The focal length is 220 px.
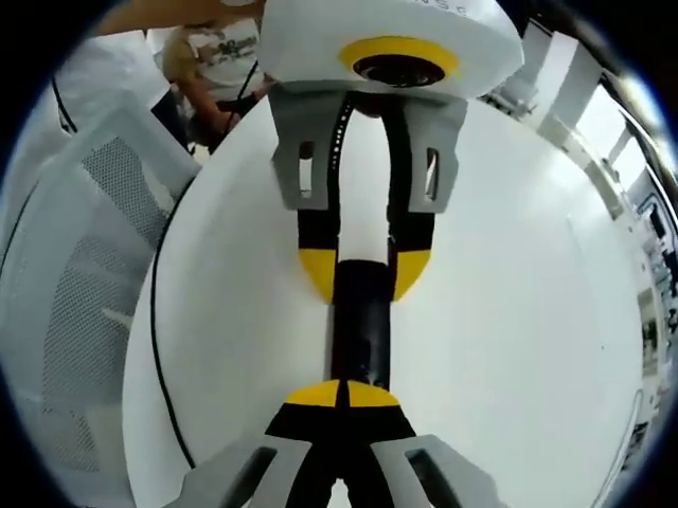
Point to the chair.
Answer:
(74,275)

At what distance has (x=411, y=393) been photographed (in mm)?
137

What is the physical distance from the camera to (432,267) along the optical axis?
7.00 inches

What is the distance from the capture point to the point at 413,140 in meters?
0.086

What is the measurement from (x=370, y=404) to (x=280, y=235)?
14.7 cm

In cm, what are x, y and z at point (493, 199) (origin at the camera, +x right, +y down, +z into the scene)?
(19.0, -8.8, 22.3)

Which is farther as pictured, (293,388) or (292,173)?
(293,388)

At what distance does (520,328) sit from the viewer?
15.8 centimetres

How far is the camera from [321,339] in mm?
150

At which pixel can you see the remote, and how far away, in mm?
(360, 323), 139 mm

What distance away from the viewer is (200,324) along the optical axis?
147 mm

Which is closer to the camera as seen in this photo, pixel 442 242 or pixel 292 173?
pixel 292 173

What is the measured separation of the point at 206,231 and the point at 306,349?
14.1 centimetres

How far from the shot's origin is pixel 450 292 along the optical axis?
0.556 ft

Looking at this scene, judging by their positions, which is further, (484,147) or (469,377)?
(484,147)

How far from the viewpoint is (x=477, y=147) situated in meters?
0.274

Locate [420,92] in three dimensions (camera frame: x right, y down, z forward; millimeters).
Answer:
(32, -73, 66)

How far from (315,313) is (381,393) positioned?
8.1cm

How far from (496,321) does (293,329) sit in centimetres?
17.1
